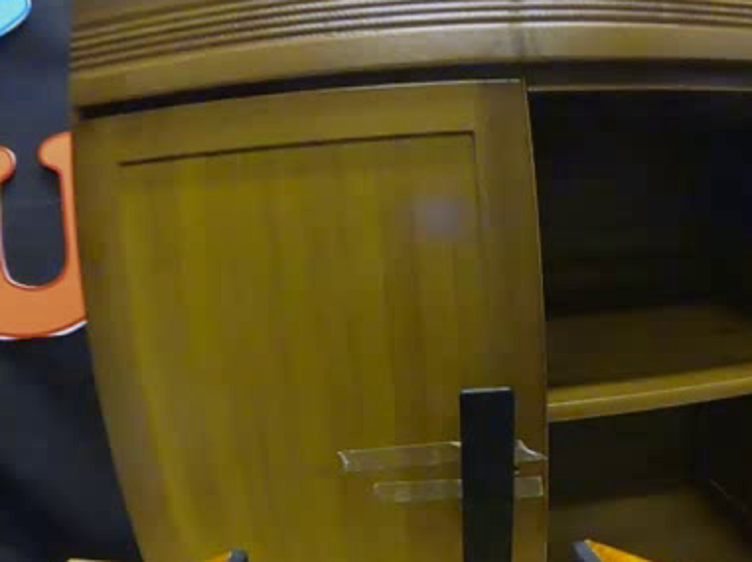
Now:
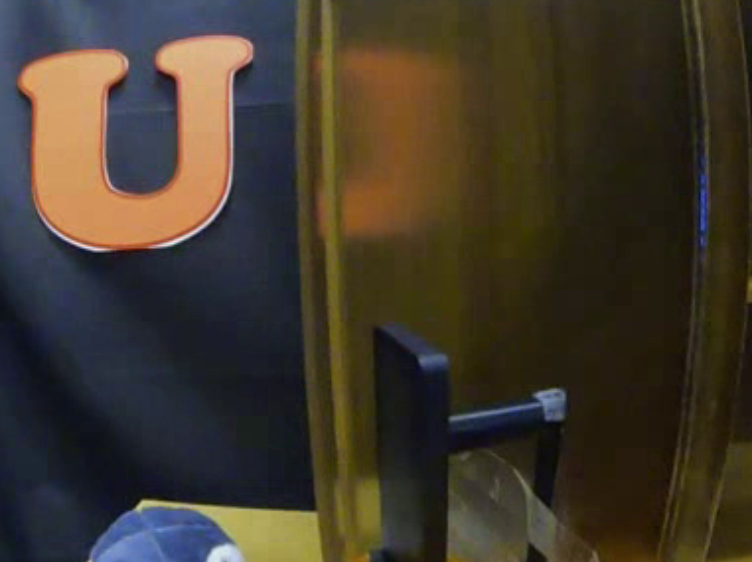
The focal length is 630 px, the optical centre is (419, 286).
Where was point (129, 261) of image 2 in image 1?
[34, 348]
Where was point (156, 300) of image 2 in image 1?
[63, 384]
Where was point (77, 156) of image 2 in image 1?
out of view
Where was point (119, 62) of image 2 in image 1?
[6, 158]
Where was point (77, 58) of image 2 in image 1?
out of view
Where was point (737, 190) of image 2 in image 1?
moved
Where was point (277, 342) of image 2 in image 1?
hidden
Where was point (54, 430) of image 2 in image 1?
out of view
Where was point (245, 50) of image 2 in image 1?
hidden
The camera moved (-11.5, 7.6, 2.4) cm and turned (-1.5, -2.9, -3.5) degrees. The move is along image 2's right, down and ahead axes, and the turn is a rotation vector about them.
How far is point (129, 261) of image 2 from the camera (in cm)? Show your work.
In image 1: (34, 348)
Lens distortion: too large to triangulate
Depth ≈ 69.8 cm
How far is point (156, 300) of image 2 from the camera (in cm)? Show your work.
In image 1: (63, 384)
Lens distortion: too large to triangulate
Depth ≈ 70.8 cm
